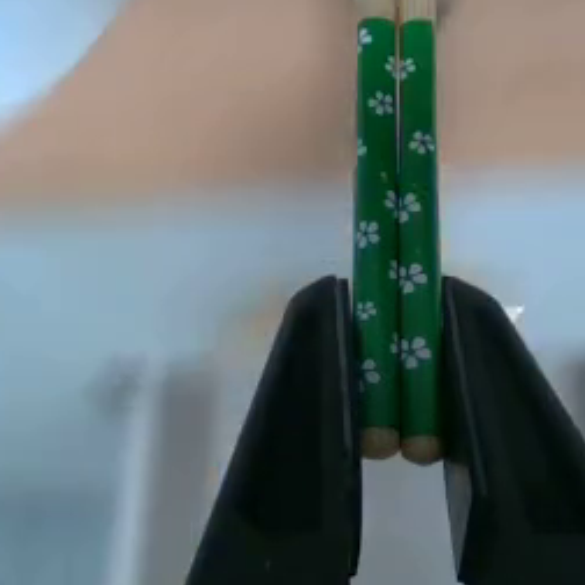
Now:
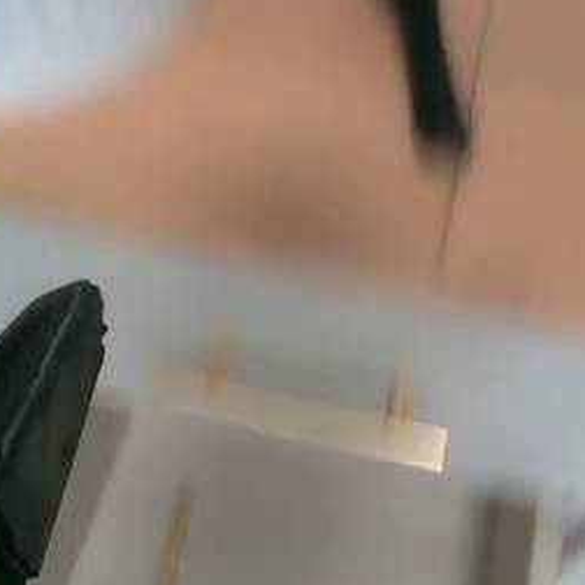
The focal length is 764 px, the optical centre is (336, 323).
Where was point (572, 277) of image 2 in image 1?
[577, 118]
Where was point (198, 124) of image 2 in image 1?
[192, 83]
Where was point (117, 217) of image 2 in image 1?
[143, 189]
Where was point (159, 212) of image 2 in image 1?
[178, 173]
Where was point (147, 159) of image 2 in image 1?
[155, 129]
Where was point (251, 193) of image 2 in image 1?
[256, 132]
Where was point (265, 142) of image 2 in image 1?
[257, 81]
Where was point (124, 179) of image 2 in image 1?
[140, 154]
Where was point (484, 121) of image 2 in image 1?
out of view
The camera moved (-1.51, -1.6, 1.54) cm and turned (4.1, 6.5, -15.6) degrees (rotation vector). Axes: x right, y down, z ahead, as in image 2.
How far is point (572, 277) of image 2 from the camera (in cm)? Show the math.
In image 1: (577, 118)
Lens distortion: small
Corrected for the turn = (577, 118) rotated by (-4.1, -6.5, 15.6) degrees = (520, 238)
Parallax in x = 520 − 572 = -52 px
Pixels from centre = 520 − 336 = 184 px
Depth = (focal length × move right − pixels from centre × move ahead) / parallax = (764 × (-1.51) − 184 × 1.54) / (-52) = (-1153.64 − 283.36) / (-52) = -1437 / (-52) = 27.6 cm
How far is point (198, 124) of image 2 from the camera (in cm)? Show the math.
In image 1: (192, 83)
Lens distortion: small
Corrected for the turn = (192, 83) rotated by (-4.1, -6.5, 15.6) degrees = (169, 95)
Parallax in x = 169 − 198 = -29 px
Pixels from centre = 169 − 336 = -167 px
Depth = (focal length × move right − pixels from centre × move ahead) / parallax = (764 × (-1.51) − (-167) × 1.54) / (-29) = (-1153.64 − (-257.18)) / (-29) = -896.46 / (-29) = 30.9 cm
